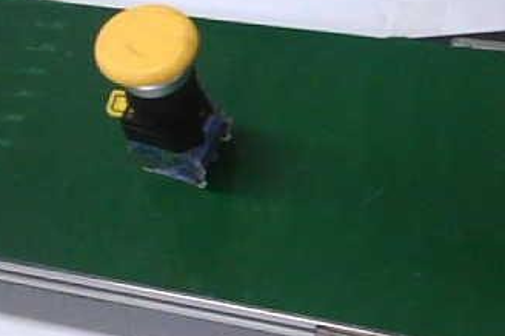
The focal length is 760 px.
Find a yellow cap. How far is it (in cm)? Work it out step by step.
Position in the image: (147, 47)
Opposite edges: (94, 50), (200, 40)
Size in the image = √((200 - 94)² + (50 - 40)²) = 106 px
Physical size ≈ 3.8 cm
Depth = focal length · physical size / size in the image = 760 · 3.8 / 106 = 27.2 cm
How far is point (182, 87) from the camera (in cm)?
27.8
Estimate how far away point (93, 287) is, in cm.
31.4
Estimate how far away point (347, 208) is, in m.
0.317
